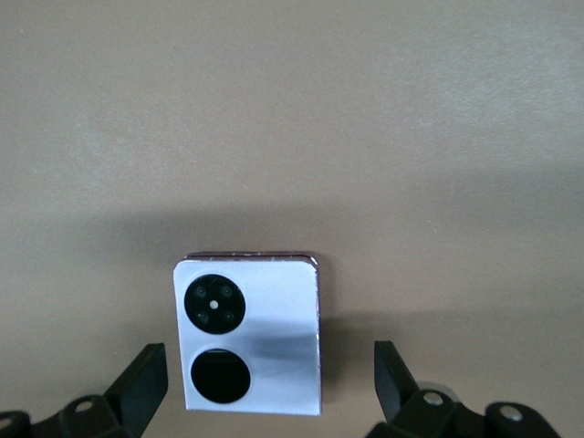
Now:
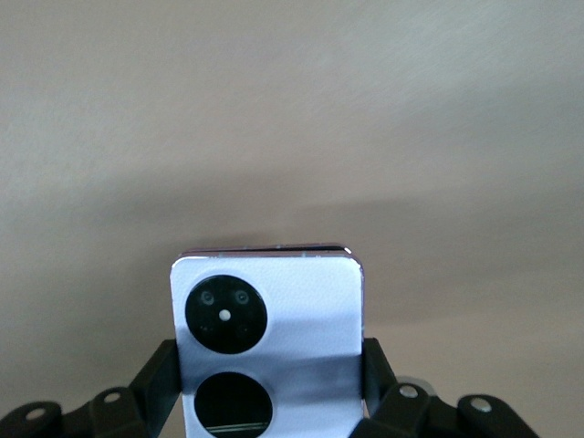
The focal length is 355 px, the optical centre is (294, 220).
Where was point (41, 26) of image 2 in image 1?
out of view
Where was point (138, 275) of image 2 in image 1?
[235, 200]
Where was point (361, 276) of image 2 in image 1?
moved
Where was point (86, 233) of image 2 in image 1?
[180, 136]
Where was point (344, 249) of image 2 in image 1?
moved
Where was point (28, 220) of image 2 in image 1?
[115, 111]
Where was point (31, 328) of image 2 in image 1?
[90, 255]
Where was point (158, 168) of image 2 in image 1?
[289, 58]
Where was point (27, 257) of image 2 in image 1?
[104, 160]
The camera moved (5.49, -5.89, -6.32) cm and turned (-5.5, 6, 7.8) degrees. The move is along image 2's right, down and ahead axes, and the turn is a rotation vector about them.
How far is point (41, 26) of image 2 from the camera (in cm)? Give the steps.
In image 1: out of view, so can't triangulate
Estimated depth ≈ 20.3 cm
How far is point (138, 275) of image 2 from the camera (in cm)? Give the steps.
In image 1: (235, 200)
Lens distortion: small
Without the rotation = (235, 200) rotated by (5.5, -6, -7.8) degrees = (191, 176)
Shift in y = 176 - 275 = -99 px
Pixels from centre = 176 - 220 = -44 px
Depth = (focal length · move down - pixels from centre · move ahead) / shift = (355 · (-5.89) - (-44) · (-6.32)) / (-99) = (-2090.95 - 278.08) / (-99) = -2369.03 / (-99) = 23.9 cm
